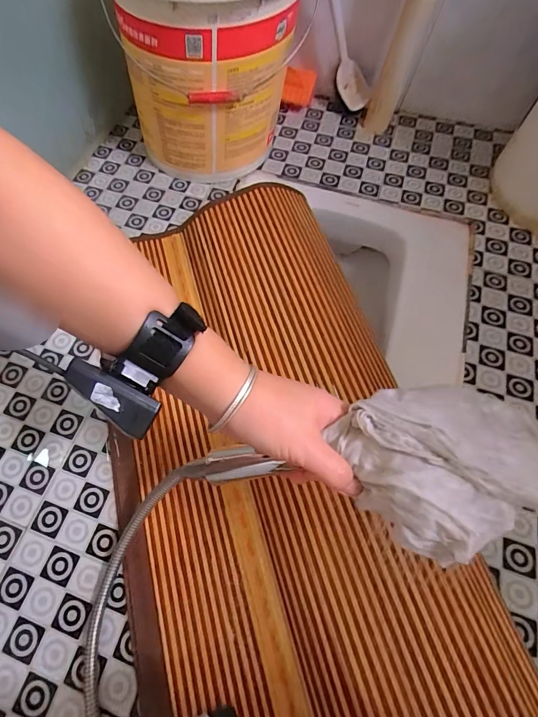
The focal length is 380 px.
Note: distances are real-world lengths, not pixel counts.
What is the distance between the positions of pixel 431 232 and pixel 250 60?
0.390 meters

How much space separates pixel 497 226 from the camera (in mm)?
731

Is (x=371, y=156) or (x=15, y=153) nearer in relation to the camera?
(x=15, y=153)

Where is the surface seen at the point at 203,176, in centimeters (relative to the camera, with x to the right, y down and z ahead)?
(-13.3, -33.1, 68.7)

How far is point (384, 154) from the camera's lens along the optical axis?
779 mm

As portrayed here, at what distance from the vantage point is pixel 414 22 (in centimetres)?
67.1

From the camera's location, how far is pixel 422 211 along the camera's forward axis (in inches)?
28.63

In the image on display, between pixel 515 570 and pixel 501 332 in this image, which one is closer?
pixel 515 570

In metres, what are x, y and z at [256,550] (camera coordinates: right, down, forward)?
(-0.022, 0.217, 0.418)

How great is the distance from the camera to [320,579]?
0.395 metres

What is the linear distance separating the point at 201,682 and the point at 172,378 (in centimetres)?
31.4

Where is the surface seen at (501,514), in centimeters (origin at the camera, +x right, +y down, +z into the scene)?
(12.8, 9.1, 24.3)

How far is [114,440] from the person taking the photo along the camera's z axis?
461 mm

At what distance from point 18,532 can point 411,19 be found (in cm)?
93.6

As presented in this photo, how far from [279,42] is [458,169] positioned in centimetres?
42.2

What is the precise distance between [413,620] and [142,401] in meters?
0.328

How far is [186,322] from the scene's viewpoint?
0.242 m

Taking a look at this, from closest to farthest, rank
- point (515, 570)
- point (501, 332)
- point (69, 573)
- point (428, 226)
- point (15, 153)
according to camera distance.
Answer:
point (15, 153) → point (69, 573) → point (515, 570) → point (501, 332) → point (428, 226)

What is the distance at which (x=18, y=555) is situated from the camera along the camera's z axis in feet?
1.248

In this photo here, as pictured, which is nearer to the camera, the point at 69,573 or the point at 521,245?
the point at 69,573

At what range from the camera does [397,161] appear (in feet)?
2.551

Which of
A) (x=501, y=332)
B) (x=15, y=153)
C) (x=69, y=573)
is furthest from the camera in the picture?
(x=501, y=332)

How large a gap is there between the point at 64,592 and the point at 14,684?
89 millimetres
